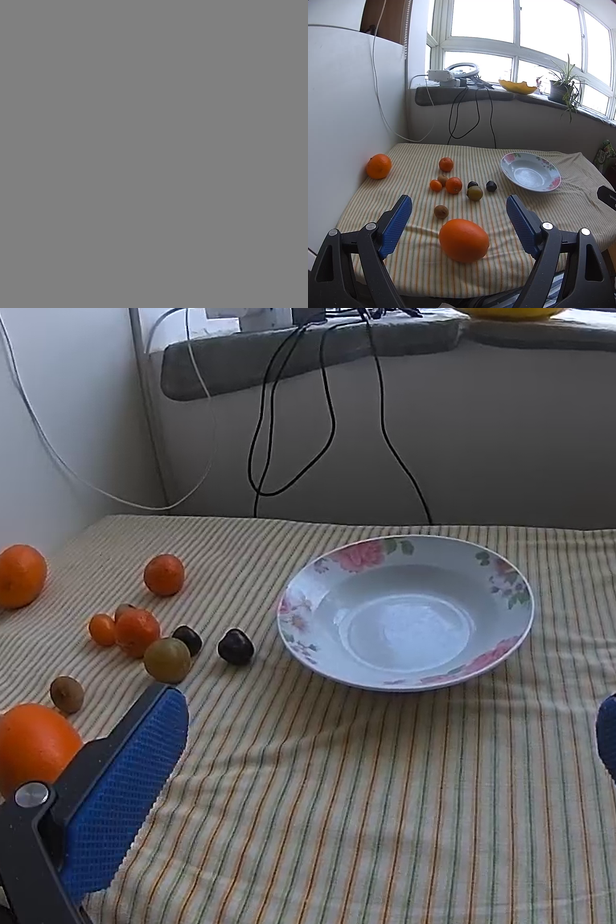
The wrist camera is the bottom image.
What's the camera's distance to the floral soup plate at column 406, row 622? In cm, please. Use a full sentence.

Seen from the camera, the floral soup plate at column 406, row 622 lies at a depth of 36 centimeters.

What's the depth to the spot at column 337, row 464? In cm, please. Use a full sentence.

The spot at column 337, row 464 sits 61 centimeters from the camera.

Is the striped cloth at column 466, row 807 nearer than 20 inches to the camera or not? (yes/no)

Yes

